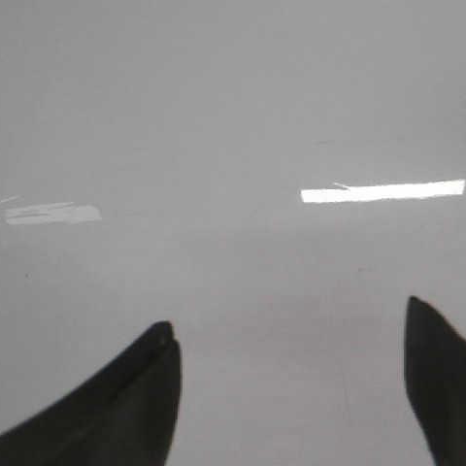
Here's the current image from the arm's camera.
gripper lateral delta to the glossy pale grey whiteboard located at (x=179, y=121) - left 3.5 inches
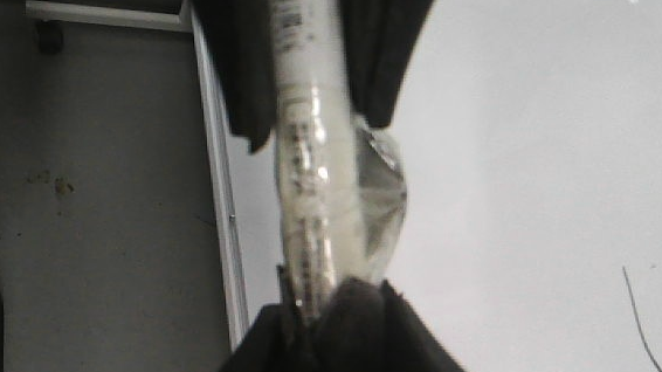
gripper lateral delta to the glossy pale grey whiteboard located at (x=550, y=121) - right 4.5 inches
